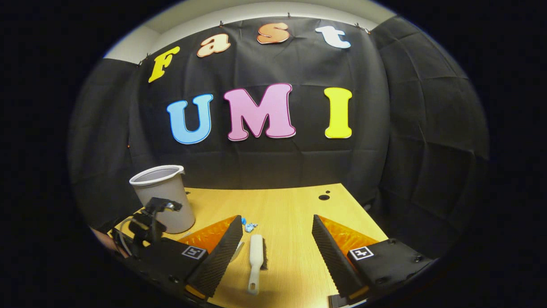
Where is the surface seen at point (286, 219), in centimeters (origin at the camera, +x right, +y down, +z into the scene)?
(4.5, 25.6, 44.3)

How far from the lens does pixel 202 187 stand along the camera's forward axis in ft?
2.45

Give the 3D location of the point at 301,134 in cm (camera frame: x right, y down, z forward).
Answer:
(13.2, -10.3, 65.8)

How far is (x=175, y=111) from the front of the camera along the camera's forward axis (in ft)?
2.03

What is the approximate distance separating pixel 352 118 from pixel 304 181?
0.46 meters

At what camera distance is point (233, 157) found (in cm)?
69.0

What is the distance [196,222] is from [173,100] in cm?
71.2

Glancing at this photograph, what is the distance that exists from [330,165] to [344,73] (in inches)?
22.64

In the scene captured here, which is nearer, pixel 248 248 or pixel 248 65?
pixel 248 248

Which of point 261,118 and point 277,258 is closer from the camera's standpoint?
point 277,258

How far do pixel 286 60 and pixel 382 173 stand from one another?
0.96 m

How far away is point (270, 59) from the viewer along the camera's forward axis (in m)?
0.57

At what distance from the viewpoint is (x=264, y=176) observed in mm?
715

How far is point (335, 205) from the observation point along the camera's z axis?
49.5cm

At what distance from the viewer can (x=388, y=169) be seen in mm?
680

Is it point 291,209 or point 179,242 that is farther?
point 291,209

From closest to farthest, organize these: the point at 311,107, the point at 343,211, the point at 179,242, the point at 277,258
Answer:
1. the point at 179,242
2. the point at 277,258
3. the point at 343,211
4. the point at 311,107

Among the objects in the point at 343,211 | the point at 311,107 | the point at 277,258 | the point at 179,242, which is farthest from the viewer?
the point at 311,107

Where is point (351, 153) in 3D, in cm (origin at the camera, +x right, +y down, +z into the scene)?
(41.8, -0.4, 68.9)

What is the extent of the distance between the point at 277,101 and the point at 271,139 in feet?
0.67

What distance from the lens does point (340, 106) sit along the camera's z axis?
0.62m

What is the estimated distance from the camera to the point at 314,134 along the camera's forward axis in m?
0.66

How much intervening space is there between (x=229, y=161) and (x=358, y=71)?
916 millimetres
